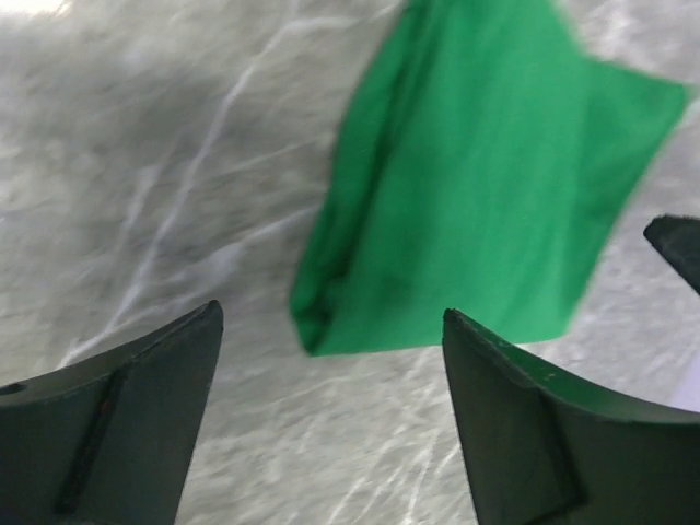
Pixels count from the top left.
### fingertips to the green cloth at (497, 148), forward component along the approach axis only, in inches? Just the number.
3.8

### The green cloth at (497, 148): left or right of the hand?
right

